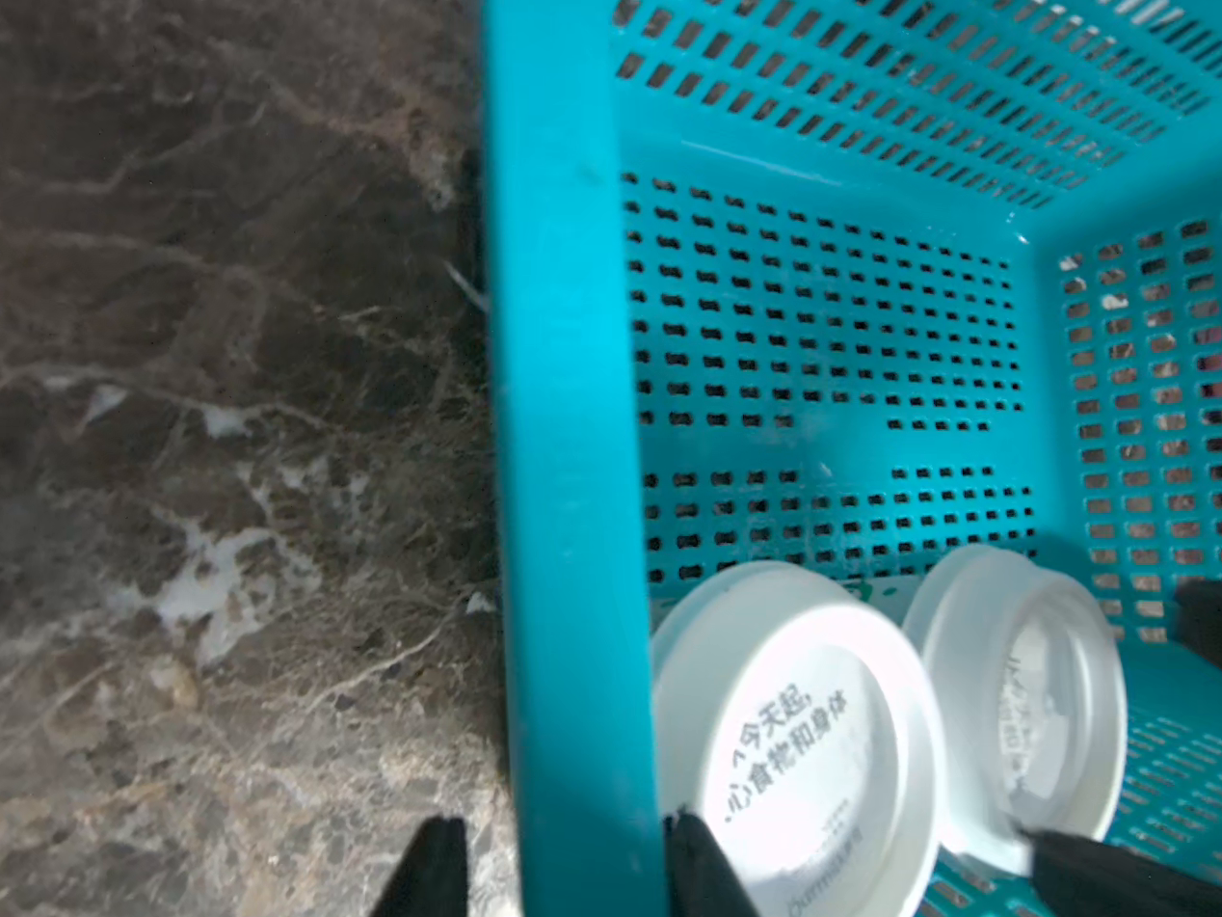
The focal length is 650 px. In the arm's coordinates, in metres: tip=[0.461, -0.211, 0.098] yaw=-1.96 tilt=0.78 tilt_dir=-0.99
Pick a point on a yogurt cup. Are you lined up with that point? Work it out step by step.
Yogurt cup: at (796, 718)
Going straight down, the gripper lands at: (416, 733)
Error right in the picture ≈ 0.052 m
Error up in the picture ≈ 0.010 m
Picture right, in the arm's axes = (cos(yaw), sin(yaw)) = (cos(-1.96), sin(-1.96)) = (-0.379, -0.925)
Picture up, in the arm's axes = (-sin(yaw), cos(yaw)) = (0.925, -0.379)
Move = error right · picture right + error up · picture up = 0.052 · (-0.379, -0.925) + 0.010 · (0.925, -0.379) = (-0.010, -0.052) m
Target = tip + move = (0.461, -0.211) + (-0.010, -0.052) = (0.451, -0.263) m
Distance to move = √((-0.010)² + (-0.052)²) = 0.053 m
Lined up (within 0.02 m)? 0.053 ≥ 0.02, so no
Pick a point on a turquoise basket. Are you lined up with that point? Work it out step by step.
Turquoise basket: at (943, 248)
Going straight down, the gripper lands at: (416, 733)
Error right in the picture ≈ 0.227 m
Error up in the picture ≈ 0.170 m
Picture right, in the arm's axes = (cos(yaw), sin(yaw)) = (cos(-1.96), sin(-1.96)) = (-0.379, -0.925)
Picture up, in the arm's axes = (-sin(yaw), cos(yaw)) = (0.925, -0.379)
Move = error right · picture right + error up · picture up = 0.227 · (-0.379, -0.925) + 0.170 · (0.925, -0.379) = (0.071, -0.274) m
Target = tip + move = (0.461, -0.211) + (0.071, -0.274) = (0.532, -0.485) m
Distance to move = √(0.071² + (-0.274)²) = 0.283 m
Lined up (within 0.02 m)? 0.283 ≥ 0.02, so no
